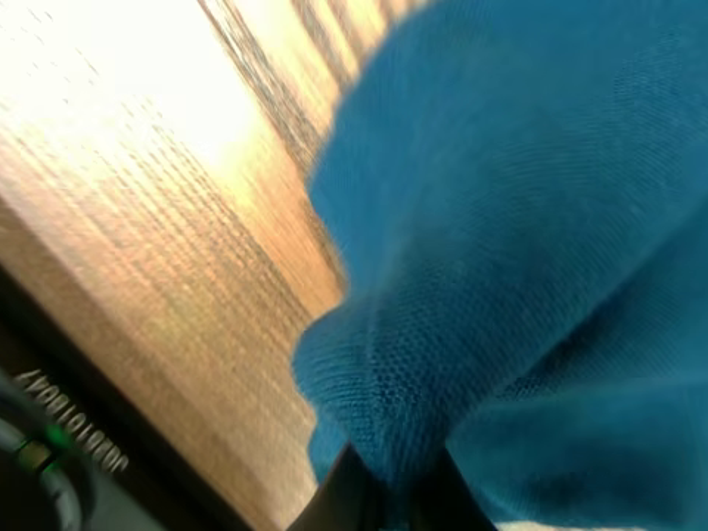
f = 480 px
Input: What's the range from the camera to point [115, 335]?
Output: 17.4 cm
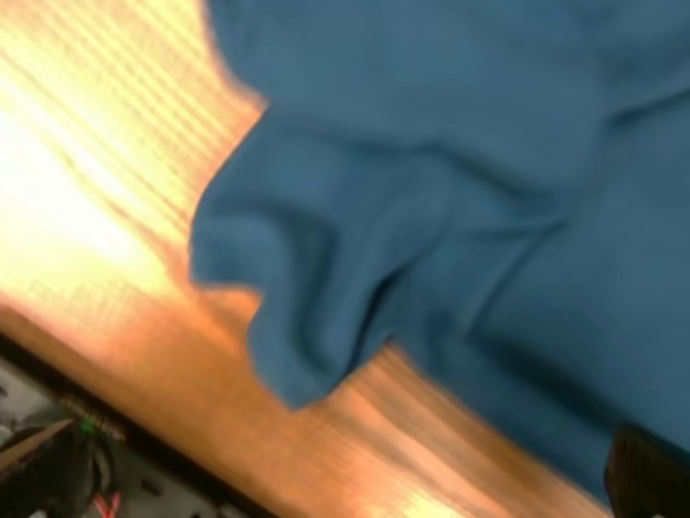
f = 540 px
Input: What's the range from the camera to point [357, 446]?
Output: 34.7 cm
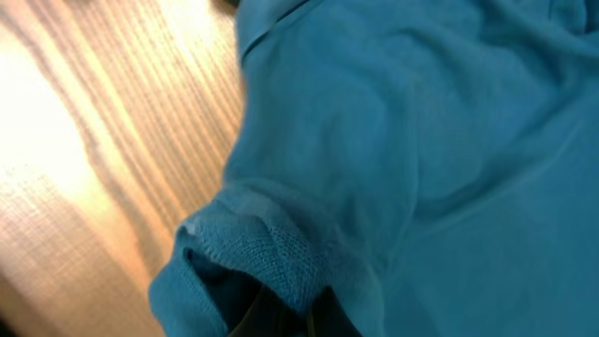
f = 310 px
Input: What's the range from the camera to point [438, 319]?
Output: 30.0 cm
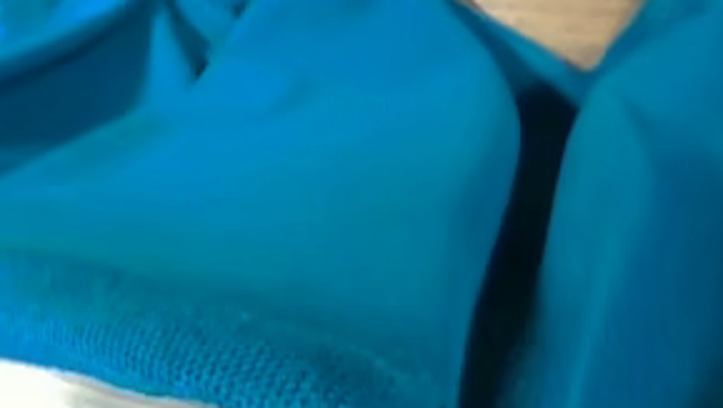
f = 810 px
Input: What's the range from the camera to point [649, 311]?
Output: 37.5 cm
